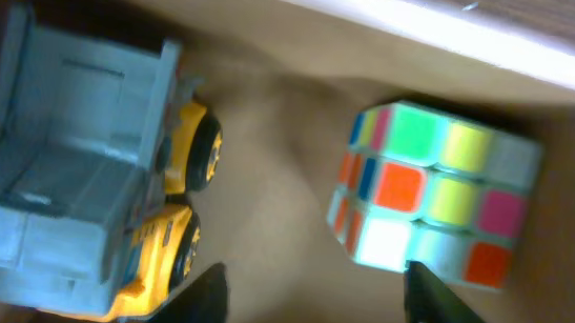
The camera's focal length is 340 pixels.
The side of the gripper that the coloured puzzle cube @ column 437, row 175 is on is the right.
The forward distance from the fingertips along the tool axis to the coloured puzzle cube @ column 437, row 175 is 0.032 m.
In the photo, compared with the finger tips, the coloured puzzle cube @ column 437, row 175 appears higher.
